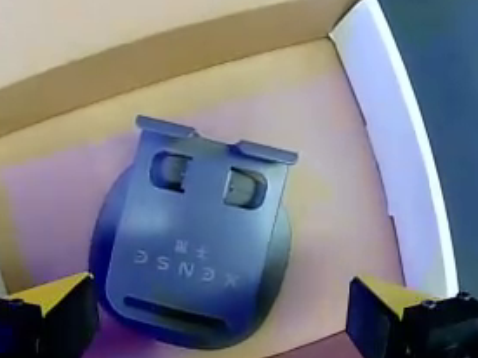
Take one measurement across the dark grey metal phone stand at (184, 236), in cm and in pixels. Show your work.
Physical size ≈ 8.1 cm
Edge pixels: (99, 216), (286, 261)
Size in the image = sqrt((286 - 99)^2 + (261 - 216)^2) = 192 px
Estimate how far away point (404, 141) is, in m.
0.127
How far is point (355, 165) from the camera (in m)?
0.155
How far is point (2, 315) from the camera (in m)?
0.065
